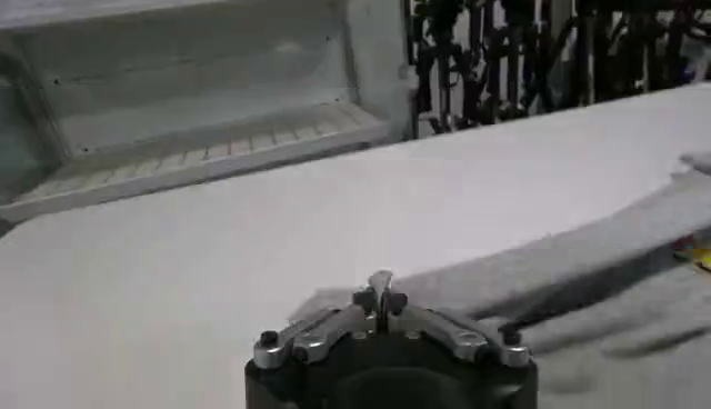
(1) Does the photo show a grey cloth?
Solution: yep
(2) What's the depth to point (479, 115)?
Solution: About 107.4 cm.
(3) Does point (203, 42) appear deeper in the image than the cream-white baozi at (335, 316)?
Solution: I can't spot any cream-white baozi.
